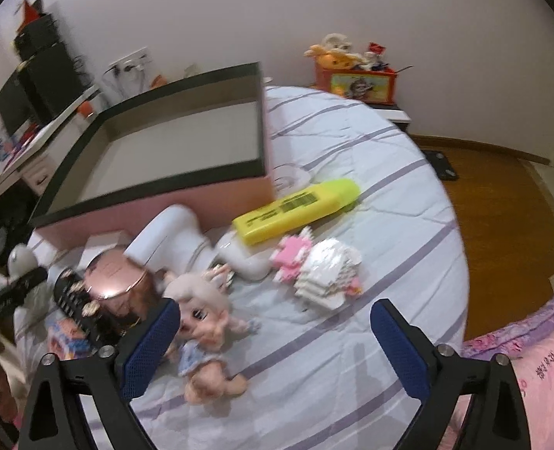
Under 69 cm from the camera, the spot at (329,97)? (yes/no) yes
Is the spot at (248,373) in front of the spot at (217,50), as seen from the camera? (yes/no) yes
How far off is the spot at (349,90) from whoever took this picture? 83.5 cm
Would you say the spot at (269,390) is behind the spot at (231,181), depth-wise, from the camera's view? (yes/no) no
The spot at (199,137) — depth? 27.0 cm
Work out how far the spot at (269,390) is from the spot at (248,373). 1.7 cm
